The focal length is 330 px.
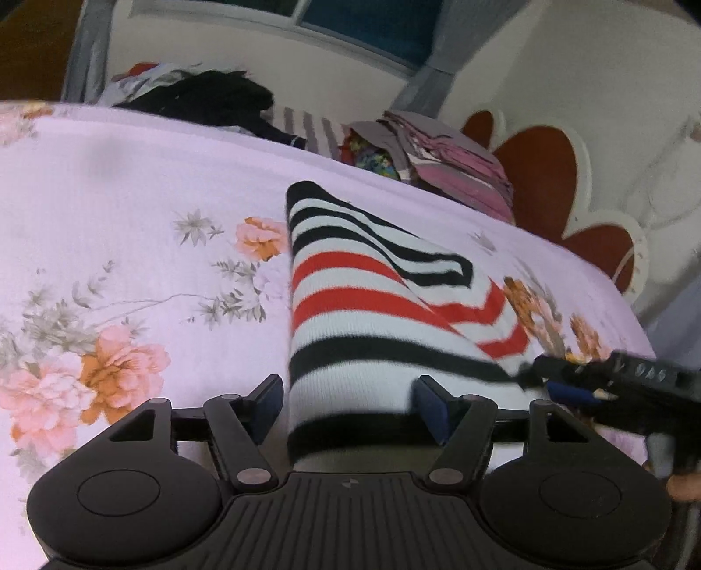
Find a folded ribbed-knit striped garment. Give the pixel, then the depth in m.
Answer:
(373,307), 0.184 m

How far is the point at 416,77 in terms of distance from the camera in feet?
4.86

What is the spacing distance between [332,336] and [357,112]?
5.977 ft

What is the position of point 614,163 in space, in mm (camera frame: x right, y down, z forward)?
(1043, -566, 895)

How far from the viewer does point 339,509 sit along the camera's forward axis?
0.171 ft

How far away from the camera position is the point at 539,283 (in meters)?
0.49

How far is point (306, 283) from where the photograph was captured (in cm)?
20.1

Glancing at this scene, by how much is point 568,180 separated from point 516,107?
696mm

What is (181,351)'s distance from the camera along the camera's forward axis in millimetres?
179

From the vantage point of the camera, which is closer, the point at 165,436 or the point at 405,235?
the point at 165,436

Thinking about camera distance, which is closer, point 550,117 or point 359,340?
point 359,340

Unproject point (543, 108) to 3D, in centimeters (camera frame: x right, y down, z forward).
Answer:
(97.3, -100.6, 123.5)

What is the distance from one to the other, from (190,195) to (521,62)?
2.10 metres

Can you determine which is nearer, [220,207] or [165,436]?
[165,436]

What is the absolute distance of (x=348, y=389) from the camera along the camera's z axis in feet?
0.47

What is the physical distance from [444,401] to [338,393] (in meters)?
0.05

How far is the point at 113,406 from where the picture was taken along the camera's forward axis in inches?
5.39

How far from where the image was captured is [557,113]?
3.781 ft
